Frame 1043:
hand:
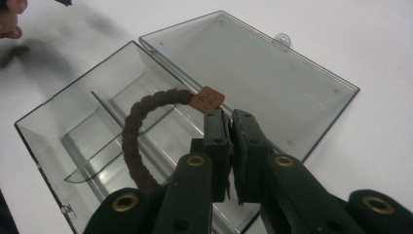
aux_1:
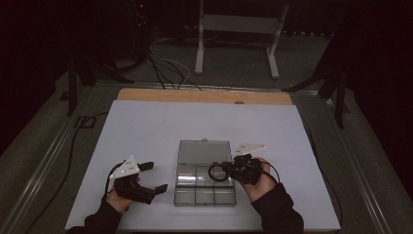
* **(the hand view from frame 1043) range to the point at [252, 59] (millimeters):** 234
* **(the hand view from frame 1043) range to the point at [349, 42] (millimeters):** 233
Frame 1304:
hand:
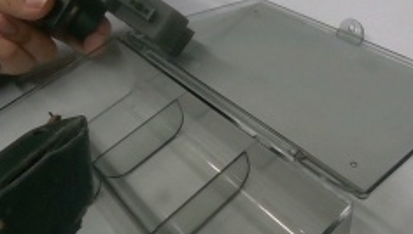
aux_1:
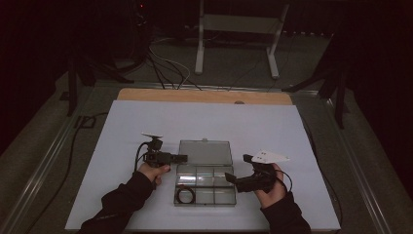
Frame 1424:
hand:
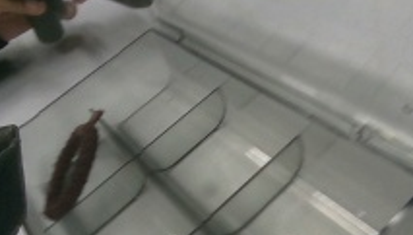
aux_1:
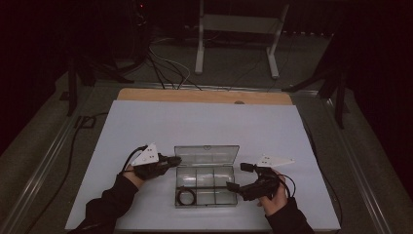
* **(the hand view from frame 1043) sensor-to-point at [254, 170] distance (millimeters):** 76
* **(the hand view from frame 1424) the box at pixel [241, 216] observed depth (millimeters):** 205
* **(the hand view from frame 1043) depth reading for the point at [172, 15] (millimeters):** 282
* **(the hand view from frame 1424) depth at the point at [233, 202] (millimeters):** 211
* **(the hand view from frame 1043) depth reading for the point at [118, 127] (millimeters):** 211
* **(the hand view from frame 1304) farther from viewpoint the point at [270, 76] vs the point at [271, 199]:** point at [270, 76]
